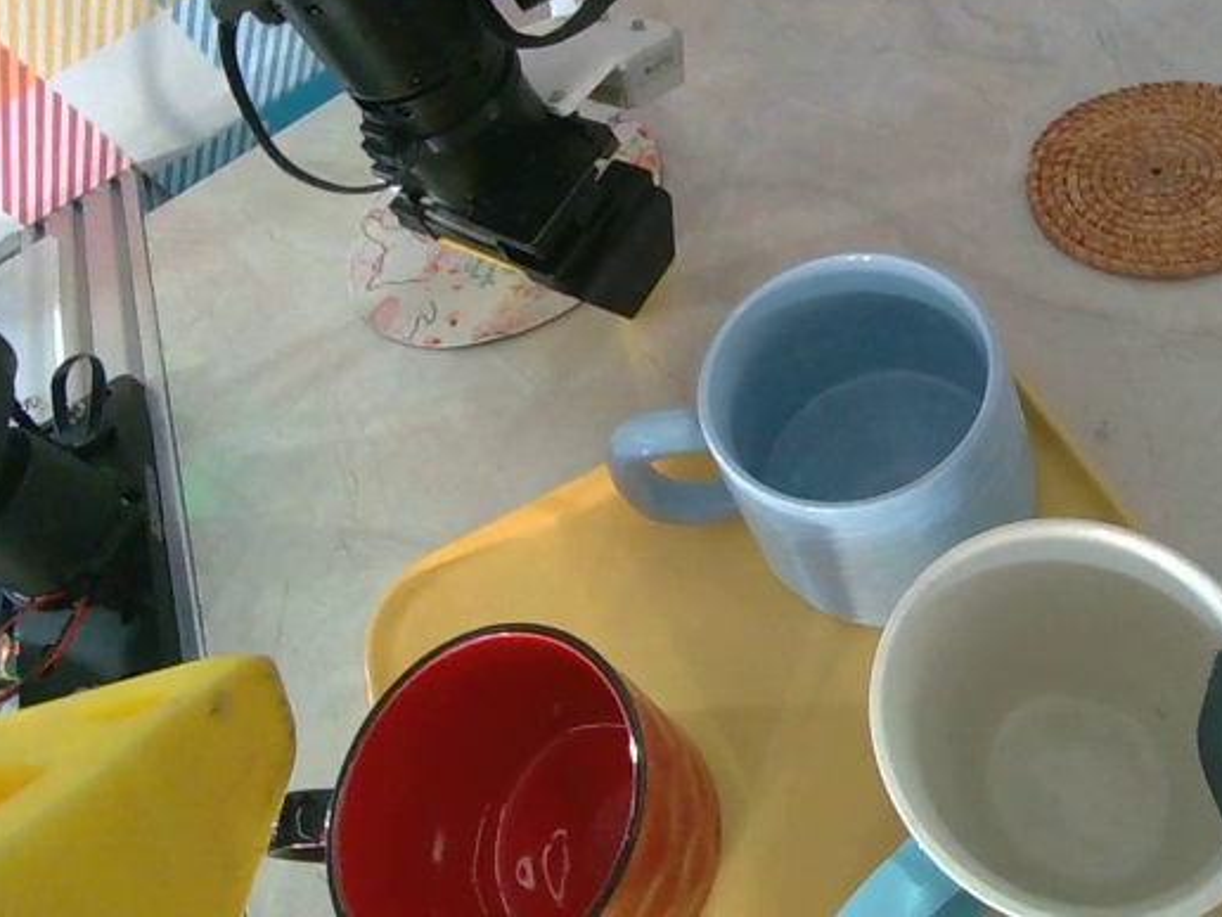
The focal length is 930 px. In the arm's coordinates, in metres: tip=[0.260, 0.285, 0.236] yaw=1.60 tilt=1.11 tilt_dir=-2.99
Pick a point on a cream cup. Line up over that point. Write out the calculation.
Cream cup: at (1064, 716)
Where the gripper would land: (901, 873)
Error right in the picture ≈ 0.044 m
Error up in the picture ≈ 0.049 m
Picture right, in the arm's axes = (cos(yaw), sin(yaw)) = (cos(1.60), sin(1.60)) = (-0.029, 1.000)
Picture up, in the arm's axes = (-sin(yaw), cos(yaw)) = (-1.000, -0.029)
Move = error right · picture right + error up · picture up = 0.044 · (-0.029, 1.000) + 0.049 · (-1.000, -0.029) = (-0.050, 0.043) m
Target = tip + move = (0.260, 0.285) + (-0.050, 0.043) = (0.210, 0.328) m
Distance to move = √((-0.050)² + 0.043²) = 0.066 m
Lined up before moving (within 0.02 m)? 0.066 ≥ 0.02, so no
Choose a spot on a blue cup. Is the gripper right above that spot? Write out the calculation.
Blue cup: at (867, 420)
Where the gripper would land: (901, 873)
Error right in the picture ≈ -0.004 m
Error up in the picture ≈ 0.160 m
Picture right, in the arm's axes = (cos(yaw), sin(yaw)) = (cos(1.60), sin(1.60)) = (-0.029, 1.000)
Picture up, in the arm's axes = (-sin(yaw), cos(yaw)) = (-1.000, -0.029)
Move = error right · picture right + error up · picture up = -0.004 · (-0.029, 1.000) + 0.160 · (-1.000, -0.029) = (-0.160, -0.009) m
Target = tip + move = (0.260, 0.285) + (-0.160, -0.009) = (0.100, 0.276) m
Distance to move = √((-0.160)² + (-0.009)²) = 0.160 m
Lined up (within 0.02 m)? 0.160 ≥ 0.02, so no
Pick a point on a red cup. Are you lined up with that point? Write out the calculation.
Red cup: at (496, 787)
Where the gripper would land: (901, 873)
Error right in the picture ≈ -0.136 m
Error up in the picture ≈ 0.038 m
Picture right, in the arm's axes = (cos(yaw), sin(yaw)) = (cos(1.60), sin(1.60)) = (-0.029, 1.000)
Picture up, in the arm's axes = (-sin(yaw), cos(yaw)) = (-1.000, -0.029)
Move = error right · picture right + error up · picture up = -0.136 · (-0.029, 1.000) + 0.038 · (-1.000, -0.029) = (-0.034, -0.137) m
Target = tip + move = (0.260, 0.285) + (-0.034, -0.137) = (0.226, 0.148) m
Distance to move = √((-0.034)² + (-0.137)²) = 0.141 m
Lined up (within 0.02 m)? 0.141 ≥ 0.02, so no
